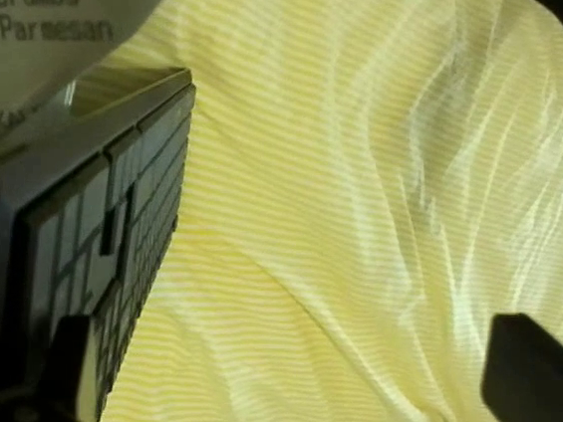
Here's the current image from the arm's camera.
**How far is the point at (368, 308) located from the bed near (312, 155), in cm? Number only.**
18.9

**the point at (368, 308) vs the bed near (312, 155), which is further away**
point at (368, 308)

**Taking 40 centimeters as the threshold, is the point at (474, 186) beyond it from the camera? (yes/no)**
Yes

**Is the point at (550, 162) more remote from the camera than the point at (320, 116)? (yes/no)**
Yes

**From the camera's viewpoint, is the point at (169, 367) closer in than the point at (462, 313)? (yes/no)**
Yes

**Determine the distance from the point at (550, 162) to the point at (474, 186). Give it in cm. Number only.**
14.7

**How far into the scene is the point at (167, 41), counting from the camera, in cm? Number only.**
50.1

